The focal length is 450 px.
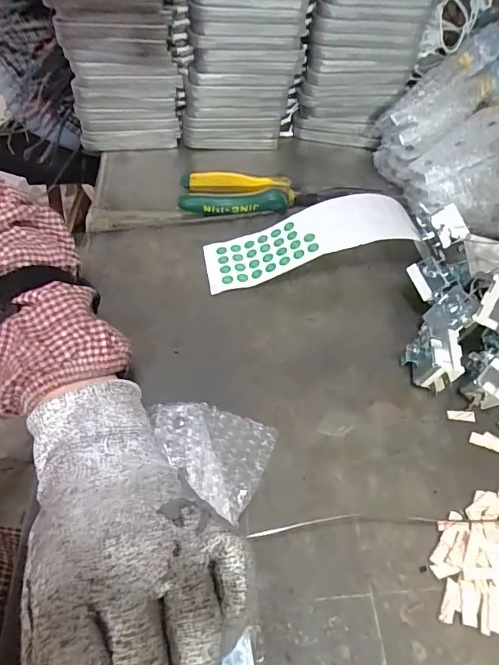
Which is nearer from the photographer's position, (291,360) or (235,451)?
(235,451)

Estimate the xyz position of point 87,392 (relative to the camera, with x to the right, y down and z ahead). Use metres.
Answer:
(-0.087, 0.032, 0.242)

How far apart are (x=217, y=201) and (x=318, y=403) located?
218mm

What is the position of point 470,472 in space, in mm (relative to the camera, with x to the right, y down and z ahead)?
(142, 90, 289)

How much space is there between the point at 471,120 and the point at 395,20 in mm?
124

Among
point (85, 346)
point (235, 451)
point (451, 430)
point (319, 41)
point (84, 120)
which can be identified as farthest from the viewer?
point (84, 120)

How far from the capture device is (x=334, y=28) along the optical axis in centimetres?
42.6

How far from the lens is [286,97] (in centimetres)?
47.7

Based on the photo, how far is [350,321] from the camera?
1.205 feet

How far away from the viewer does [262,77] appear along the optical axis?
0.460 meters

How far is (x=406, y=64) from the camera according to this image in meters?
0.457

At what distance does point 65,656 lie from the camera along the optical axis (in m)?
0.133

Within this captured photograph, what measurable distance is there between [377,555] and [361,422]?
0.276 ft

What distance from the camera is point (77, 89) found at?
1.543ft

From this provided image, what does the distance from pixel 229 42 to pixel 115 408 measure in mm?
382

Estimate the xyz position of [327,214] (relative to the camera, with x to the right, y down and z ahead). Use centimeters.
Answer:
(6.7, -10.2, 38.5)

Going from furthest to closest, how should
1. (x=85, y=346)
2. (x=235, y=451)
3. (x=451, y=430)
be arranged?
(x=451, y=430) → (x=235, y=451) → (x=85, y=346)

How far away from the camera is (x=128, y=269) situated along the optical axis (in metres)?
0.394

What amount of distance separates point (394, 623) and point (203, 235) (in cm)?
32.9

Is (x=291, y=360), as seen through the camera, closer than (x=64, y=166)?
Yes

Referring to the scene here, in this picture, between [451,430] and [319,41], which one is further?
[319,41]

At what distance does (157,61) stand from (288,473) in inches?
16.30

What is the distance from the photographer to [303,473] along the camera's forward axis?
288mm
